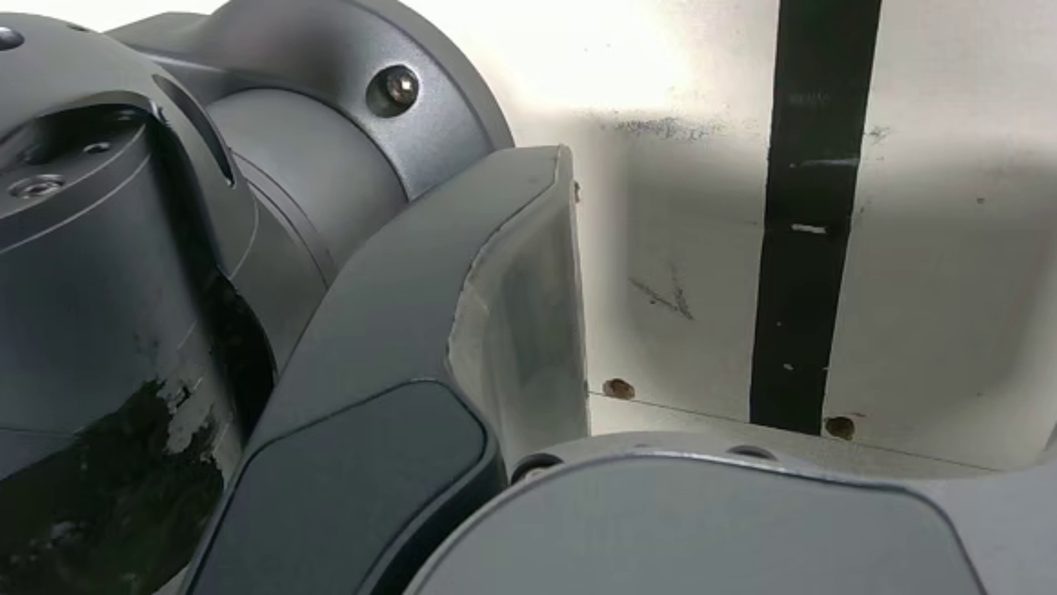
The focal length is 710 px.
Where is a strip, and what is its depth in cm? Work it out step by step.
Position in the image: (815, 146)
Edges: (771, 134), (861, 147)
Apparent size = √((861 − 771)² + (147 − 134)²) = 91 px
True size ≈ 2.0 cm
Depth = focal length × true size ÷ apparent size = 710 × 2.0 ÷ 91 = 15.6 cm
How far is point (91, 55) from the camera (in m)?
0.109
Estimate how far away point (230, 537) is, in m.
0.063
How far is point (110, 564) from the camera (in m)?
0.111
